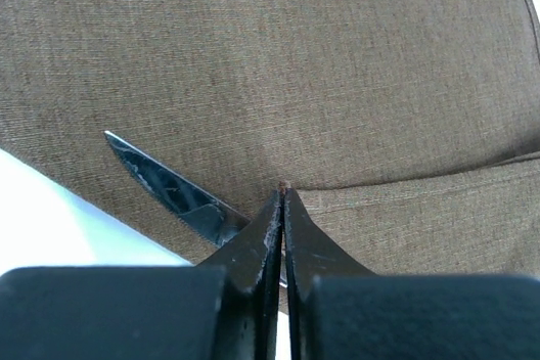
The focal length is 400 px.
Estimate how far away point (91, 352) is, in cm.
3.0
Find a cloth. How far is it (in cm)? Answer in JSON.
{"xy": [345, 49], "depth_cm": 21.8}
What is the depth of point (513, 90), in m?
0.285
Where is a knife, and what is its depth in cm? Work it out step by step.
Pixel: (215, 220)
Opposite edges: (160, 201), (178, 174)
Span in the image = √((178 − 160)² + (201 − 174)²) = 32 px
Physical span ≈ 1.3 cm
Distance from the camera = focal length × physical span / span in the image = 400 × 1.3 / 32 = 16.2 cm
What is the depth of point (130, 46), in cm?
16.7
